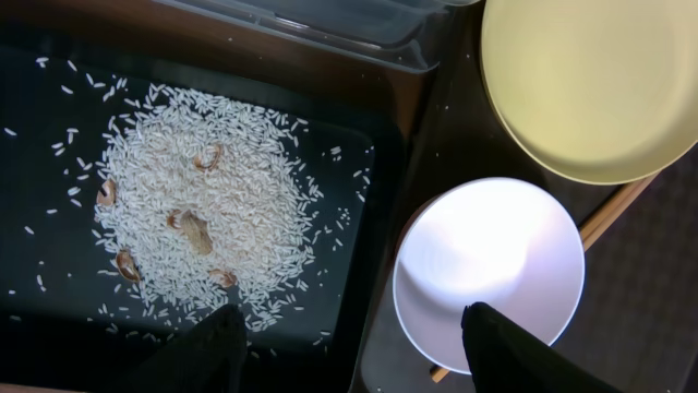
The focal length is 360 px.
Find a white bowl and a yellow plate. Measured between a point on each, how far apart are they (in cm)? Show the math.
White bowl: pixel (491, 250), depth ≈ 25.1 cm
Yellow plate: pixel (590, 60), depth ≈ 24.5 cm
Offset across the image ≈ 15.0 cm
Depth offset = 25.1 − 24.5 = 0.6 cm
Total distance = √(offset across the image² + depth offset²) = √(15.0² + 0.6²) = 15.0 cm
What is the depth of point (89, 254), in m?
0.221
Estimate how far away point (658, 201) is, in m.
0.268
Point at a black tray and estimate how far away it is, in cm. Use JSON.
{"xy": [61, 354], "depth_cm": 22.1}
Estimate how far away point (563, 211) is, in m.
0.207
